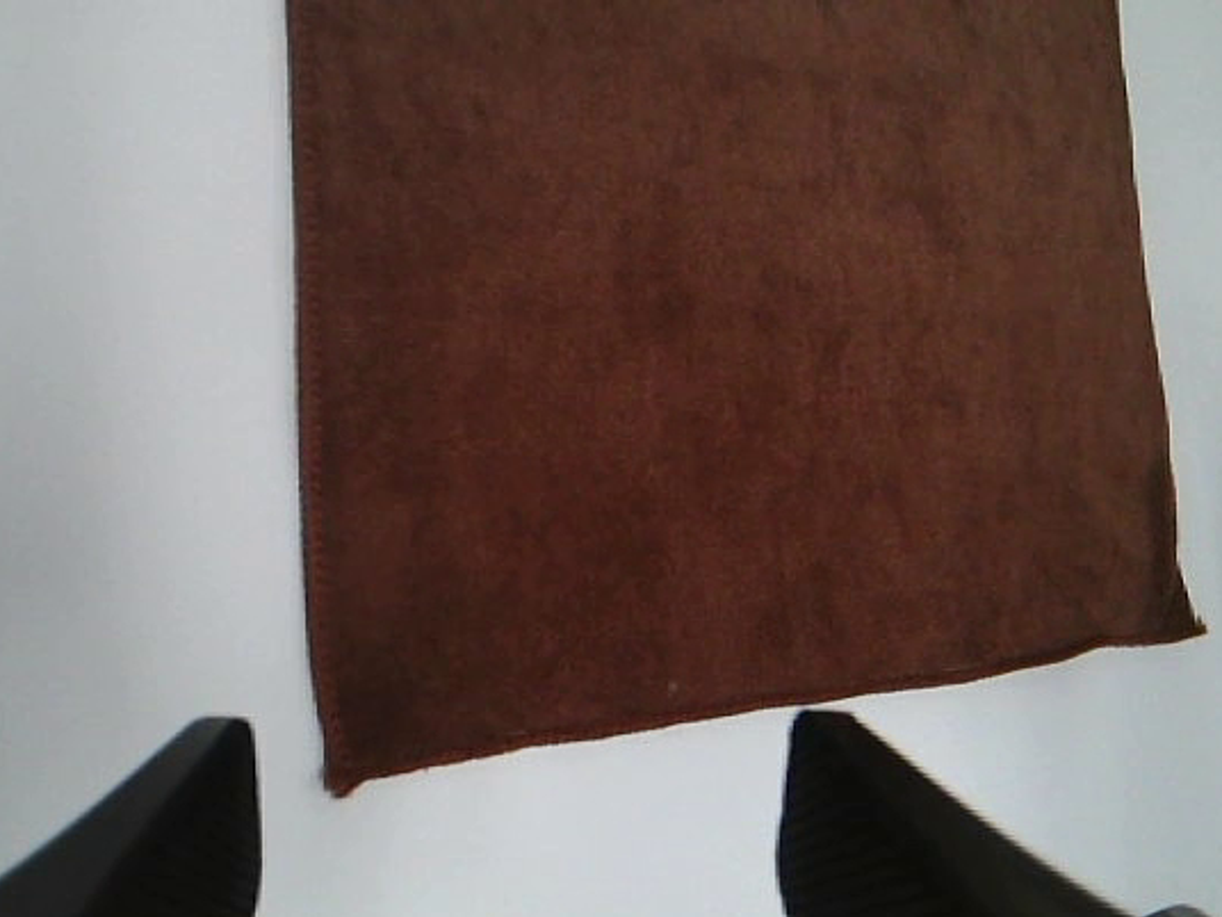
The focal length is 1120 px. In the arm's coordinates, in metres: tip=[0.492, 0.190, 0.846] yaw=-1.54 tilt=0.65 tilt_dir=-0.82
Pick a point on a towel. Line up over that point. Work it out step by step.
Towel: at (705, 341)
Spot straight below the gripper: (206, 678)
Offset right in the picture ≈ 0.134 m
Offset up in the picture ≈ 0.084 m
Picture right, in the arm's axes = (cos(yaw), sin(yaw)) = (cos(-1.54), sin(-1.54)) = (0.031, -1.000)
Picture up, in the arm's axes = (-sin(yaw), cos(yaw)) = (1.000, 0.031)
Move = offset right × picture right + offset up × picture up = 0.134 × (0.031, -1.000) + 0.084 × (1.000, 0.031) = (0.088, -0.131) m
Target = tip + move = (0.492, 0.190) + (0.088, -0.131) = (0.580, 0.059) m
Distance to move = √(0.088² + (-0.131)²) = 0.158 m
Lined up to begin with (within 0.02 m)? 0.158 ≥ 0.02, so no
